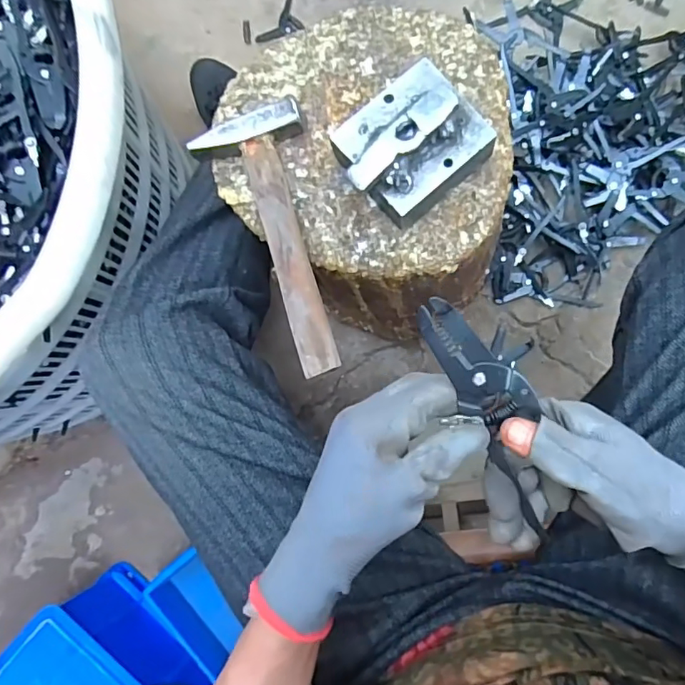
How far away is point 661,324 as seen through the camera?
1.085 ft

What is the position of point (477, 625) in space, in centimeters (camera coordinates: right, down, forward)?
(9.2, 19.2, 33.0)

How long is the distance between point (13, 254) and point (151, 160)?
7.04 inches

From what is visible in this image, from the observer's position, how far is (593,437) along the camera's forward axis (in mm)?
253

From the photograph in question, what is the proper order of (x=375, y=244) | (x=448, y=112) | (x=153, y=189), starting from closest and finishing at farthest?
1. (x=448, y=112)
2. (x=375, y=244)
3. (x=153, y=189)

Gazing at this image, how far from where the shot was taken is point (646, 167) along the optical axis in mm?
656

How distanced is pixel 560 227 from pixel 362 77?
1.175 feet

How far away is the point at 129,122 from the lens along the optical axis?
0.560 metres

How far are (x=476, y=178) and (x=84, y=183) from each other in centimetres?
30.2

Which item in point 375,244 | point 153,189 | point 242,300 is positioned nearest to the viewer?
point 375,244

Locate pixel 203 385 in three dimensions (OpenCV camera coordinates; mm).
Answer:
(-105, 35, 424)

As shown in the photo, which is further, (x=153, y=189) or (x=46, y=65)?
(x=153, y=189)

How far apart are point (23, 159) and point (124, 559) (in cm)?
55.5

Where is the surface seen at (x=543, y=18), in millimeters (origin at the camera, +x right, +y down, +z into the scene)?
(284, -448, 736)

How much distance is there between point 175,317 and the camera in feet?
1.460

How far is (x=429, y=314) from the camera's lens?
28.1 cm

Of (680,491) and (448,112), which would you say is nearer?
(680,491)

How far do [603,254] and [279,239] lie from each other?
18.26 inches

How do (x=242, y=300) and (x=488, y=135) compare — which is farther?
(x=242, y=300)

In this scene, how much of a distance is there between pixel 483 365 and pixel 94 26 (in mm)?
415

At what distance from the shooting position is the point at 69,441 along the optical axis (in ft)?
2.619

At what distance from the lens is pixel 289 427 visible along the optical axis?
444mm

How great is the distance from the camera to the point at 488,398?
11.05 inches
